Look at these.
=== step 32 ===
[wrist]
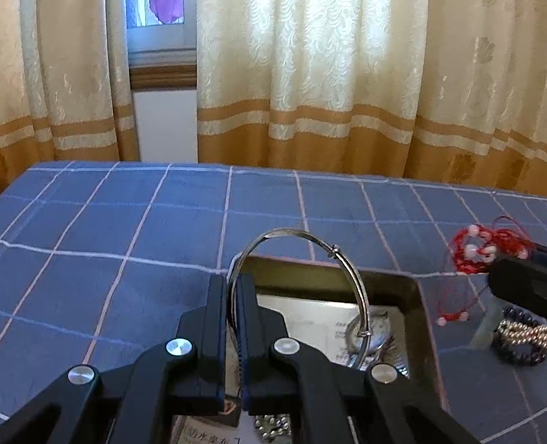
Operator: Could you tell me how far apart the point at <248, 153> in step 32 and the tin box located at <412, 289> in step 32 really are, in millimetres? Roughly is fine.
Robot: roughly 629 mm
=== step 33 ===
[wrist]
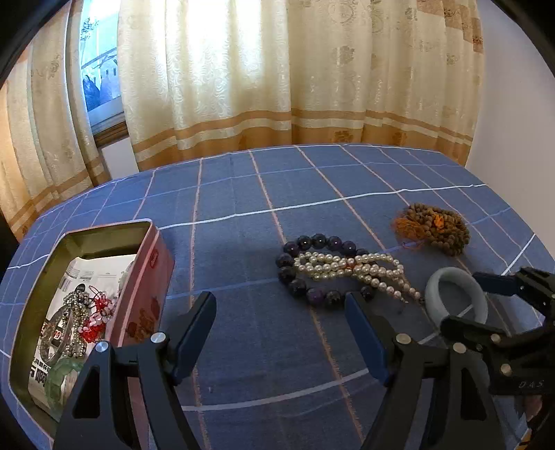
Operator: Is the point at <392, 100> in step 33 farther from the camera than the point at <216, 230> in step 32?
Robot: yes
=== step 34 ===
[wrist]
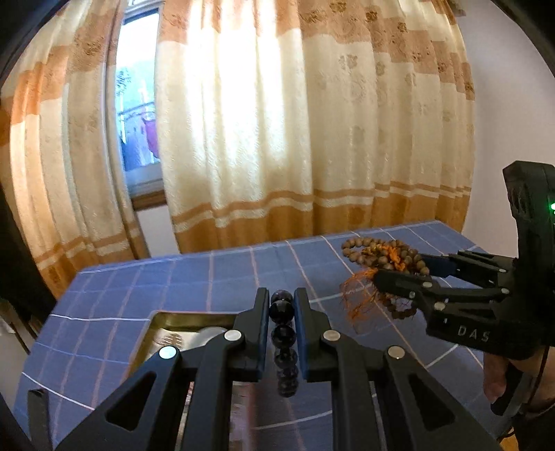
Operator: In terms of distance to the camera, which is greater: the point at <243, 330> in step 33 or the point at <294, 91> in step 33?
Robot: the point at <294, 91> in step 33
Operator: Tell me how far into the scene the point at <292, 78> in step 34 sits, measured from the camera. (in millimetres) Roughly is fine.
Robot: roughly 594 mm
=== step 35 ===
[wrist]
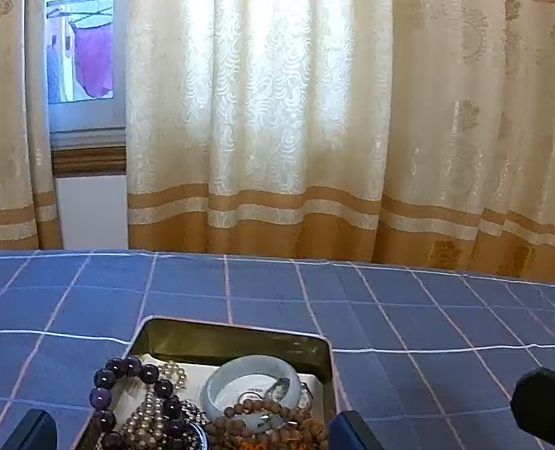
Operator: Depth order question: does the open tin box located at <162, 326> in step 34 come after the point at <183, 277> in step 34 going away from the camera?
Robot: no
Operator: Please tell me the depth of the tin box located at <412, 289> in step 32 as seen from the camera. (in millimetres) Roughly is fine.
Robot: roughly 229 mm
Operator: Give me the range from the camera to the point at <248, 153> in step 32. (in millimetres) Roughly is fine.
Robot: roughly 791 mm
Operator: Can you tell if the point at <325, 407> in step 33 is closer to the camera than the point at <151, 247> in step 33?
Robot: yes
